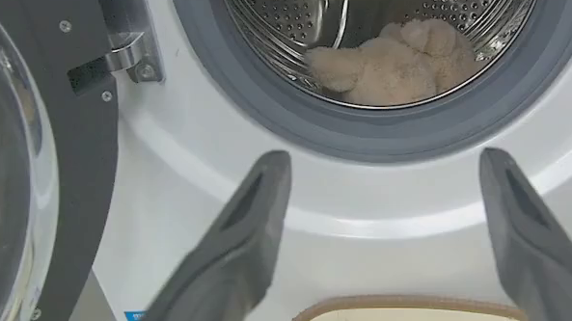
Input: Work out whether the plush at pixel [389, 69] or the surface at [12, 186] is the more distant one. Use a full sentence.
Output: Between the plush at pixel [389, 69] and the surface at [12, 186], the greater distance from the camera belongs to the plush at pixel [389, 69].
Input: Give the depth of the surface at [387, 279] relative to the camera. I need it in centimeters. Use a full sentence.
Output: From the viewpoint of this photo, the surface at [387, 279] is 50.2 cm away.
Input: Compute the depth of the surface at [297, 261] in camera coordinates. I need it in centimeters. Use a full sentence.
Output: The depth at the surface at [297, 261] is 50.0 cm.
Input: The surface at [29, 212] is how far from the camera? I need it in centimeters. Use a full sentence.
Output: The depth at the surface at [29, 212] is 27.0 cm.
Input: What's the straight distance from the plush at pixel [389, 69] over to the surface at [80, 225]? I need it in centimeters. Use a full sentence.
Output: A straight line from the plush at pixel [389, 69] to the surface at [80, 225] would be 37.4 cm long.
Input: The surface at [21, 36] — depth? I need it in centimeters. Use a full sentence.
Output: Seen from the camera, the surface at [21, 36] lies at a depth of 31.0 cm.
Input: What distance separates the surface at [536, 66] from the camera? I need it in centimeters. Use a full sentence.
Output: From where the picture was taken, the surface at [536, 66] is about 36.8 cm away.
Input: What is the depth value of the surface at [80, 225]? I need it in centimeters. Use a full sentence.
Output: The range from the camera to the surface at [80, 225] is 38.3 cm.
